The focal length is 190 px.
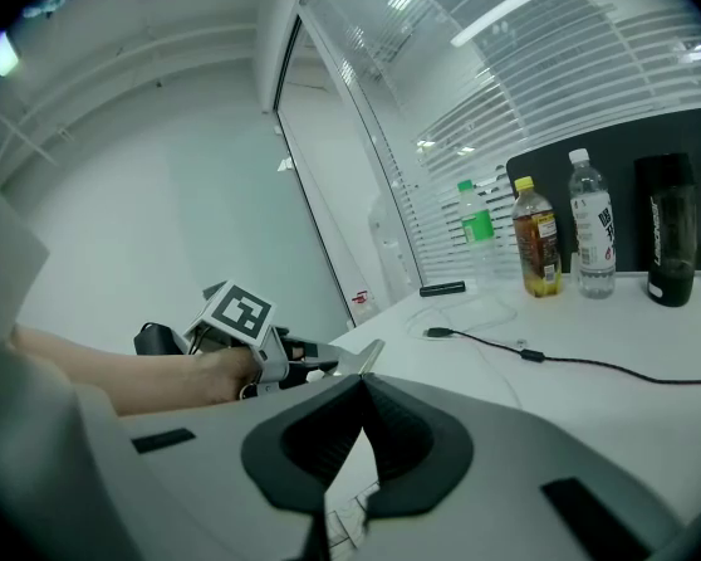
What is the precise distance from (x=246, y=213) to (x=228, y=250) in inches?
11.58

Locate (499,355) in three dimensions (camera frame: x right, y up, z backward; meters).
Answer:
(0.187, -0.095, -0.192)

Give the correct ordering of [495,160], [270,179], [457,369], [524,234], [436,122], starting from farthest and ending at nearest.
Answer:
[270,179] > [436,122] > [495,160] > [524,234] > [457,369]

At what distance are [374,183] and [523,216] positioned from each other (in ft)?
6.908

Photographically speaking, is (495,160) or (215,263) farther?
(215,263)

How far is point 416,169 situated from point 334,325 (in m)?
1.247

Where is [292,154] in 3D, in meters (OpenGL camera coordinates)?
(-0.494, 1.047, -1.385)

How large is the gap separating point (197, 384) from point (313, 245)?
4.436ft

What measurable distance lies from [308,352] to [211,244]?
124.9 cm

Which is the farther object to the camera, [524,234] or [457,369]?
[524,234]

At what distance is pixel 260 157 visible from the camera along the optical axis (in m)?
1.259

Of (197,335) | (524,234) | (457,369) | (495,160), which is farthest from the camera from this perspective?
(495,160)

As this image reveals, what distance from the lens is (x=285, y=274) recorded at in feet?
4.353

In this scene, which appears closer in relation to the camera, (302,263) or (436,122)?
(436,122)

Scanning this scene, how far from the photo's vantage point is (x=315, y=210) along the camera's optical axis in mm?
1737

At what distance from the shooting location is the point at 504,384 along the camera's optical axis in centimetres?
15.3

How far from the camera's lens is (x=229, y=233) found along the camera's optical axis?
1146mm

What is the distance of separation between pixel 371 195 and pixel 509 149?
6.157 ft

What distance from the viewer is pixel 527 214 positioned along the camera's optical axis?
22.4 cm

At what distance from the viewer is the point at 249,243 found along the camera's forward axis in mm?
1211

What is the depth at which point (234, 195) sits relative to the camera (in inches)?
45.82

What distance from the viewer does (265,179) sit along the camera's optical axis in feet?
4.194

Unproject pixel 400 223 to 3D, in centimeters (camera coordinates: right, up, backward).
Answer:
(16.9, 19.7, -62.4)
